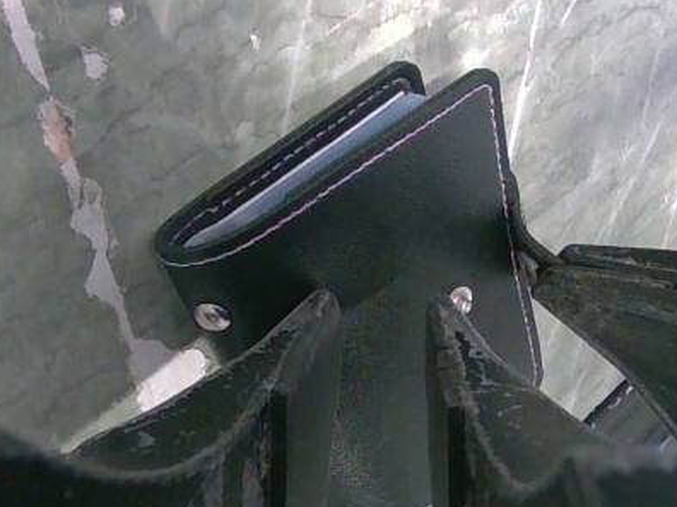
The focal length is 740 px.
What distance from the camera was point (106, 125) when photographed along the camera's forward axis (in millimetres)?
127

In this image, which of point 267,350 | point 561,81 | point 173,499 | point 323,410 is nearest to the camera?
point 173,499

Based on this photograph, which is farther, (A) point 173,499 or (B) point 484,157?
(B) point 484,157

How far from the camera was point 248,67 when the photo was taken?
5.51 inches

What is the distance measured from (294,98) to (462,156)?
0.128 ft

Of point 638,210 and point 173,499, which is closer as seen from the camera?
point 173,499

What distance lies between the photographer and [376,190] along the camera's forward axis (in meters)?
0.149

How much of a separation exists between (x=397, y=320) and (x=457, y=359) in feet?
0.201

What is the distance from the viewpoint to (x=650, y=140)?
0.846 feet

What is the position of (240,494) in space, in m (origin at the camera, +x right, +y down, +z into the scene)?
(-0.009, 0.023, 0.072)

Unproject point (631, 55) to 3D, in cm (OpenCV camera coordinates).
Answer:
(9.6, -6.5, 23.0)

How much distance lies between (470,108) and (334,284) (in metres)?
0.049

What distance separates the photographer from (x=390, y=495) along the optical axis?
0.611 ft

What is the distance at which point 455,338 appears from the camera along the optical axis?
4.49 inches

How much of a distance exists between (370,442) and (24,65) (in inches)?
4.31

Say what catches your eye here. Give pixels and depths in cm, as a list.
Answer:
- card holder (371, 207): 14.9 cm

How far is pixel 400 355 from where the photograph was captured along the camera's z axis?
0.171 m

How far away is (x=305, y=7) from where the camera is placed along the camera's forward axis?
14.4 centimetres
